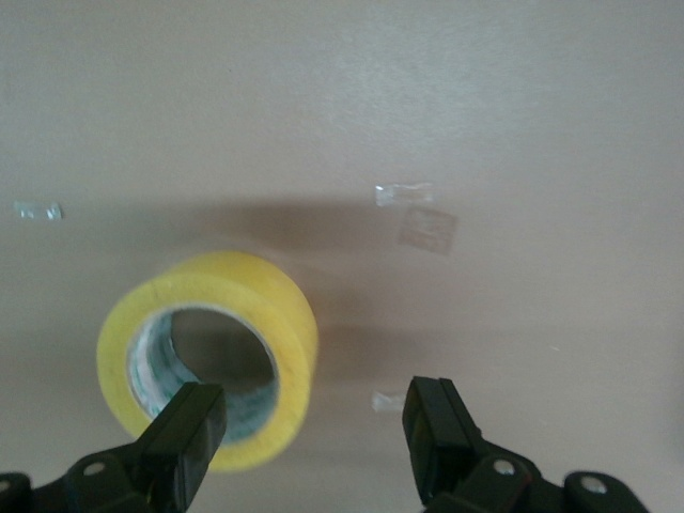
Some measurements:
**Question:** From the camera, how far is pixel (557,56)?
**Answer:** The camera is 211 millimetres from pixel (557,56).

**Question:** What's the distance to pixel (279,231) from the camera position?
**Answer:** 237 millimetres from the camera.

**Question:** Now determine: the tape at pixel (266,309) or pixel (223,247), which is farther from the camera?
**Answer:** Pixel (223,247), by depth.

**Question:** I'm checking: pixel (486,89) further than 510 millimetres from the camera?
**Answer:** No

